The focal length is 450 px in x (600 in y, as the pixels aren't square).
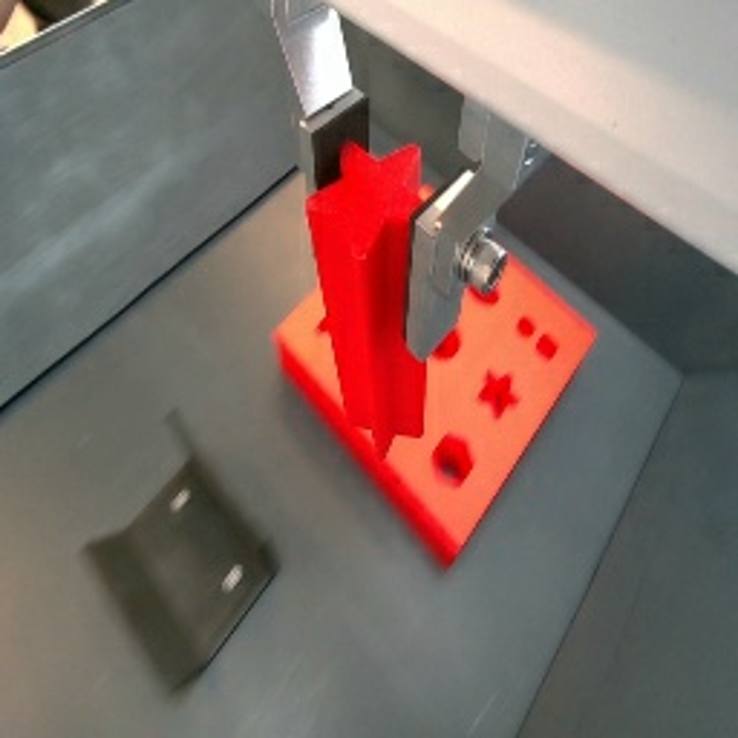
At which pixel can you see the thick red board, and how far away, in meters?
(477,405), 0.417 meters

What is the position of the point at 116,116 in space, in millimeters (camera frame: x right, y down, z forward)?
(-270, -209, 493)

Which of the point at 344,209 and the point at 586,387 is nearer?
the point at 344,209

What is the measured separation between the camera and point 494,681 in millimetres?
370

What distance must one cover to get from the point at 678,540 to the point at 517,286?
225 mm

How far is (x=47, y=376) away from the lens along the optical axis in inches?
18.53

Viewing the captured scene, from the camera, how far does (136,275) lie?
50.9 cm

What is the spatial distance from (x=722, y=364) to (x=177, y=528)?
0.555 meters

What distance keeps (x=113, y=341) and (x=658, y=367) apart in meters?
0.606

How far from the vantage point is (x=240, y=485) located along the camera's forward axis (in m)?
0.431

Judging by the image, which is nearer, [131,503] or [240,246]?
[131,503]

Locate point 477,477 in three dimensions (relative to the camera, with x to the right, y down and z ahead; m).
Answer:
(0.100, 0.070, 0.388)

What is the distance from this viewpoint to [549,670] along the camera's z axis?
373mm

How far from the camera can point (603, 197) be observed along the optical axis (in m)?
0.467

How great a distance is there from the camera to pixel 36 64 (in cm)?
45.5

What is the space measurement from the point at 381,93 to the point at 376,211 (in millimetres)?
556

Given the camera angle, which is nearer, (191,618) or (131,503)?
(191,618)

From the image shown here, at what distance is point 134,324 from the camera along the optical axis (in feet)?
1.643
